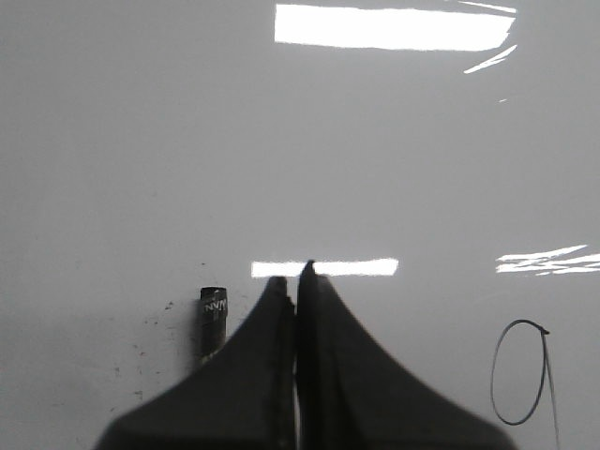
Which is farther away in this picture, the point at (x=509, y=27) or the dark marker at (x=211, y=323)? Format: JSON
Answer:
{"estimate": "point at (x=509, y=27)"}
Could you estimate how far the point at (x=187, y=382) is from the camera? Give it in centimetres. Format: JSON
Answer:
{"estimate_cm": 7.1}
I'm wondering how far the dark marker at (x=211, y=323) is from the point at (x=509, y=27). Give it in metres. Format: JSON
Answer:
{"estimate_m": 0.403}
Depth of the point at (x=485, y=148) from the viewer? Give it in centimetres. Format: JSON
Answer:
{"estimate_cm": 44.0}
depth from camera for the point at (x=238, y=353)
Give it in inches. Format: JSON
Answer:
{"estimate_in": 3.2}
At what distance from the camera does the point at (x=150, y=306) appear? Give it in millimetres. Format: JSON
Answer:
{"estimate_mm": 364}
